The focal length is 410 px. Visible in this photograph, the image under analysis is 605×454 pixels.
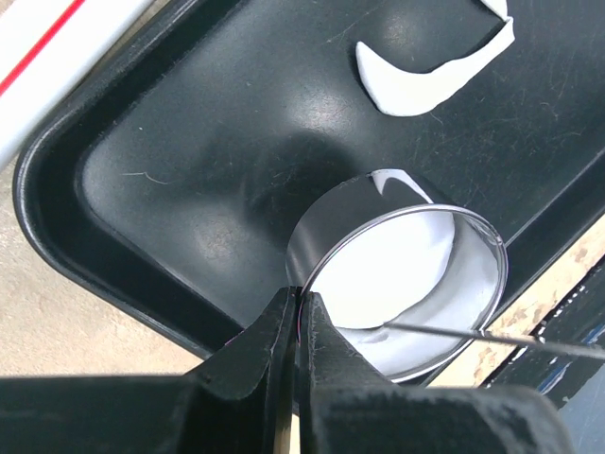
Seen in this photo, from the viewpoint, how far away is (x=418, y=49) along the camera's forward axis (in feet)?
0.617

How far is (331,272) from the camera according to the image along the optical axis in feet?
0.491

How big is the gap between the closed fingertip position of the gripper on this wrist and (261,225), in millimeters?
58

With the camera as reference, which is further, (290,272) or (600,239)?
(600,239)

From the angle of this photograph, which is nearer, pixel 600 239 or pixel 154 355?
pixel 154 355

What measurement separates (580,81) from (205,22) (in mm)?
216

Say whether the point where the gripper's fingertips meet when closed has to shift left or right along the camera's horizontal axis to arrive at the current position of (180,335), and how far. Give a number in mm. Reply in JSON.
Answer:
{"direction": "left", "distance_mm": 52}

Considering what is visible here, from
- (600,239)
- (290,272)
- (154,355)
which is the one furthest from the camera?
(600,239)

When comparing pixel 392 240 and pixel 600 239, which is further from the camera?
pixel 600 239

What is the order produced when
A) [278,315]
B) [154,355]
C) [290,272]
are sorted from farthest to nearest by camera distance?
1. [154,355]
2. [290,272]
3. [278,315]

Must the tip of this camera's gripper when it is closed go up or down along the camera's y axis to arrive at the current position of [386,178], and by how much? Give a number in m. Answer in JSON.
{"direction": "up", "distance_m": 0.043}

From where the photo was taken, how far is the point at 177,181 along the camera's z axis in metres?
0.175

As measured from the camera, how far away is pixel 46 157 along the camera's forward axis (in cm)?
13.5

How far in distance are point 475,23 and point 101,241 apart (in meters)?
0.198

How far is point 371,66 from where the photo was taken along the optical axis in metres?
0.177

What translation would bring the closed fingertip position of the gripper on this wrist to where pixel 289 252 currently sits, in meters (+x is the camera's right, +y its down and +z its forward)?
(-0.004, -0.016, 0.007)

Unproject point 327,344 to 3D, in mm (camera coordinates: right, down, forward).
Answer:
(6, 27, 91)

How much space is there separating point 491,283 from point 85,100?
0.154 metres

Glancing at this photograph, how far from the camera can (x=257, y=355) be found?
0.282ft

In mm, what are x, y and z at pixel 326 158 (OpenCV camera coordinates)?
(12, -33, 194)

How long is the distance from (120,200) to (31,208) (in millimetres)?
35

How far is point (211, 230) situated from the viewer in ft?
0.618

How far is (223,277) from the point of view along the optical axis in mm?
200

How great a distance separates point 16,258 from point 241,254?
3.56 inches

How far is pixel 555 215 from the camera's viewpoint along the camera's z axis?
0.846 ft

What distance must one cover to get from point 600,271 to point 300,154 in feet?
0.919

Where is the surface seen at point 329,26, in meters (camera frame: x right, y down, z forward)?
(0.011, -0.084, 0.171)
